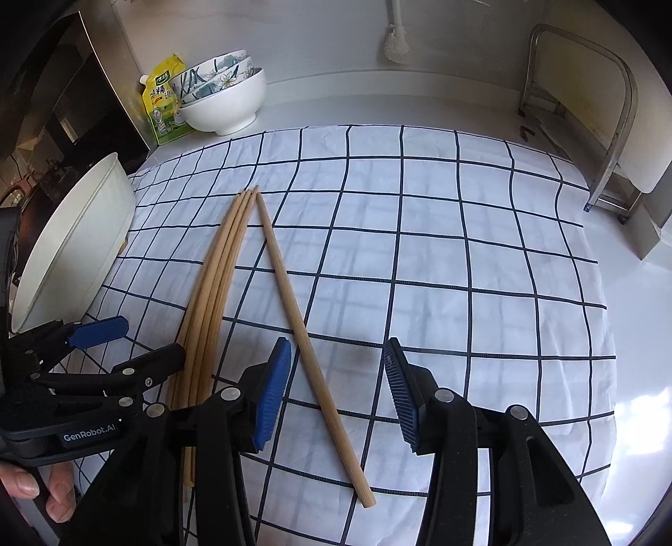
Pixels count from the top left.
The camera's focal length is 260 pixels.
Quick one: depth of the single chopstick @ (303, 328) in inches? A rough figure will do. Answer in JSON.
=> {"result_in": 6}
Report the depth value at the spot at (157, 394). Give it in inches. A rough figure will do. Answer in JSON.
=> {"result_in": 5}
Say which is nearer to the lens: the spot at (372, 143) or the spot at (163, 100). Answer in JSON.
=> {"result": "spot at (372, 143)"}
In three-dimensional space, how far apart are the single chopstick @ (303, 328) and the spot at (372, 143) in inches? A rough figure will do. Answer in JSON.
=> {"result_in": 6}
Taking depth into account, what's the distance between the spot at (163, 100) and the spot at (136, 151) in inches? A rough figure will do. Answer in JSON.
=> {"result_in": 5}
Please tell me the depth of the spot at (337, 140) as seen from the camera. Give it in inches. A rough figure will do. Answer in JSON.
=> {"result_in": 8}
